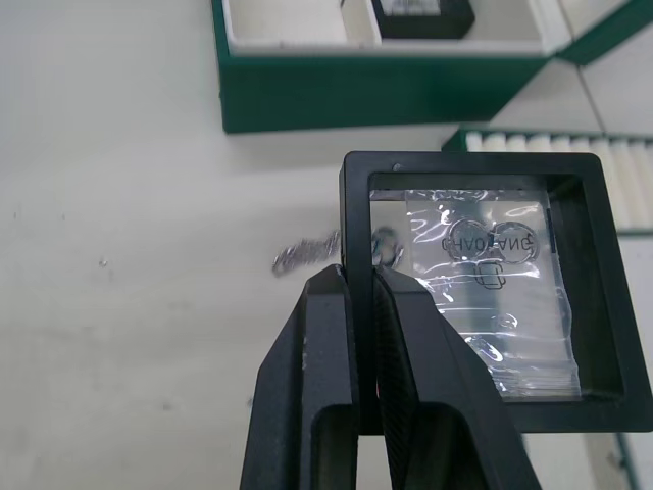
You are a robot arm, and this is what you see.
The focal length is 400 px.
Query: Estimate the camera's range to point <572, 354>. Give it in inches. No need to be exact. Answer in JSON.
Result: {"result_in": 4}
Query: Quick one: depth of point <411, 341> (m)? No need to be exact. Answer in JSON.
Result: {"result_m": 0.07}
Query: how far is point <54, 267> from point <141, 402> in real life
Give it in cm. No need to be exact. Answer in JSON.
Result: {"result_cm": 7}
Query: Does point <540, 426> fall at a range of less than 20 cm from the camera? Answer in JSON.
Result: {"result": true}
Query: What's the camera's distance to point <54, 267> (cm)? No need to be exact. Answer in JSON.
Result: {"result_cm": 17}
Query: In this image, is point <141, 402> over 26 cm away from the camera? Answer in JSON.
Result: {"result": false}
